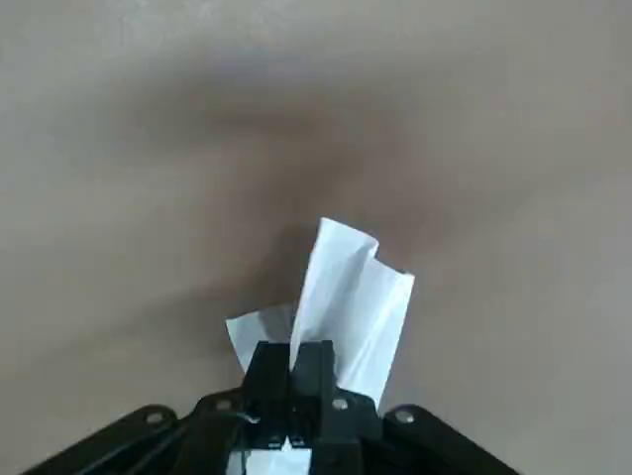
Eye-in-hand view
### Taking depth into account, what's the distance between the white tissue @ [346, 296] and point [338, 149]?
5.7 centimeters.

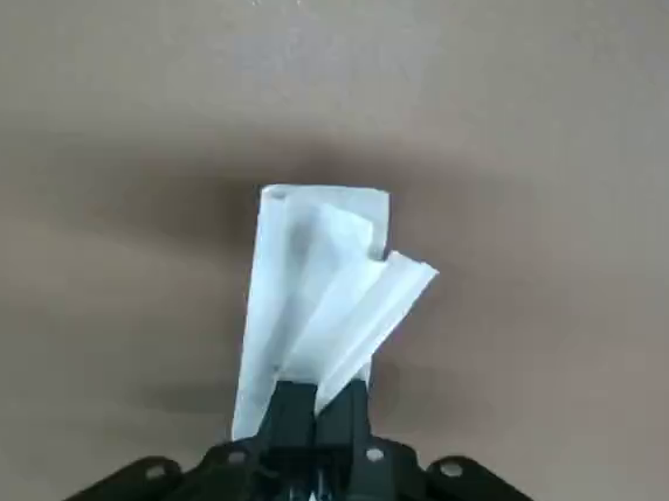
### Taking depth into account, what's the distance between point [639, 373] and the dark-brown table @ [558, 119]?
10.8 centimeters.

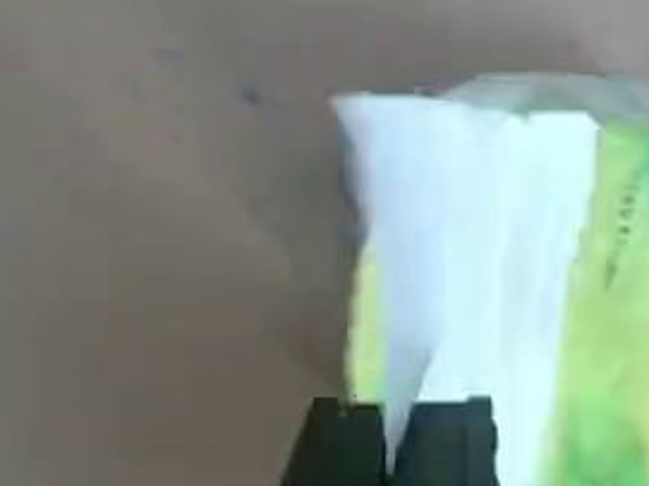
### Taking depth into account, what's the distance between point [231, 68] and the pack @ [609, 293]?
15.4 centimeters.

